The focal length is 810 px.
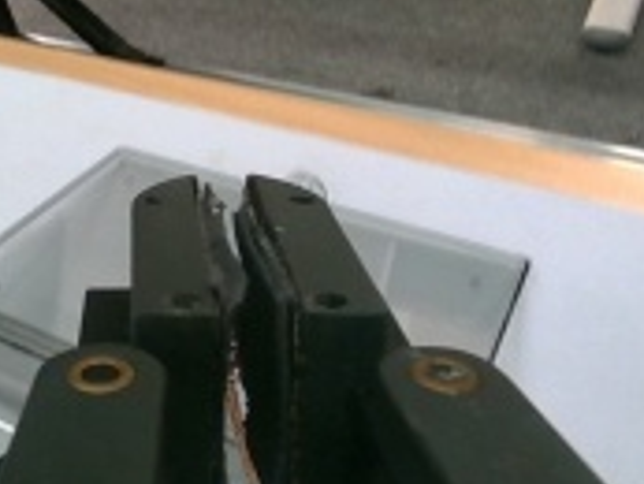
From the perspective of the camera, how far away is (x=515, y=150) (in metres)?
0.389

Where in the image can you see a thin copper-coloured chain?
(247,448)

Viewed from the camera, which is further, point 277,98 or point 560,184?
point 277,98

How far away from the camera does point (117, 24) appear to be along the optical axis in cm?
154.0

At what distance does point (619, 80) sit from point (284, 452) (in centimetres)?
136.6

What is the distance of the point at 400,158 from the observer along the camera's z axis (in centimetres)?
36.1

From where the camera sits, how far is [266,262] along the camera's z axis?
9.0cm

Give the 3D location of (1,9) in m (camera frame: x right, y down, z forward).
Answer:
(-0.626, -0.458, 1.485)

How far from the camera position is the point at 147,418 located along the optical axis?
0.064 meters

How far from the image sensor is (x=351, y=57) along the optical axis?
1.420 m

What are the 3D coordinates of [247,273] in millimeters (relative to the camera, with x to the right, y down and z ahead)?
(-9, 4, 95)

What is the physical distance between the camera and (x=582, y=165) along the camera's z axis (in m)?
0.368

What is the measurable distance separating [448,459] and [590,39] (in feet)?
4.604

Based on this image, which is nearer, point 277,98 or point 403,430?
point 403,430

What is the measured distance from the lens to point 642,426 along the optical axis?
0.283 meters

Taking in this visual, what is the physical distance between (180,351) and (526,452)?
0.031 meters

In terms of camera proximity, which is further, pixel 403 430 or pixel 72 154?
pixel 72 154

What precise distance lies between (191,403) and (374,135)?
0.316 meters
